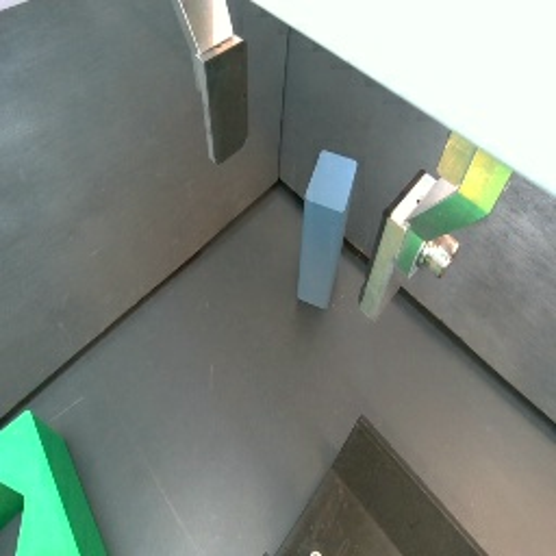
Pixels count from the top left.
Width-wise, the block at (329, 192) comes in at three centimetres.
